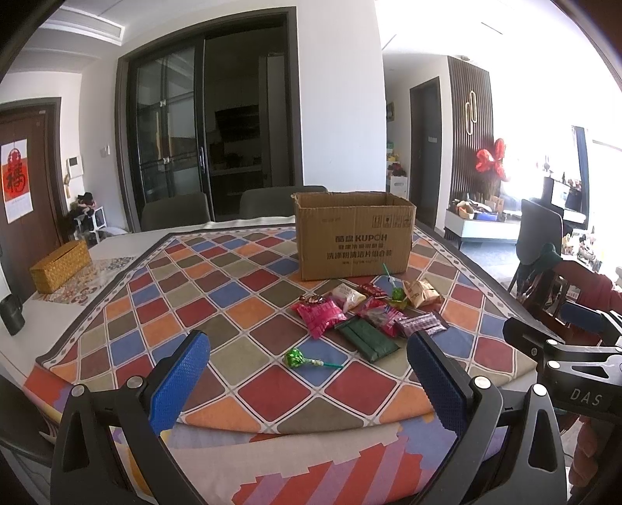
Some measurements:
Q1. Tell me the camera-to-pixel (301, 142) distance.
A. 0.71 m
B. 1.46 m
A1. B

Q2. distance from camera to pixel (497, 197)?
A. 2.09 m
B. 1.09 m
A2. A

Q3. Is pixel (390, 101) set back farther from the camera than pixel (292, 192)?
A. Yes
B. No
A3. A

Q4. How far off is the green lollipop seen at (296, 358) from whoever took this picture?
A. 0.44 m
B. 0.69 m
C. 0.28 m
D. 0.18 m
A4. C

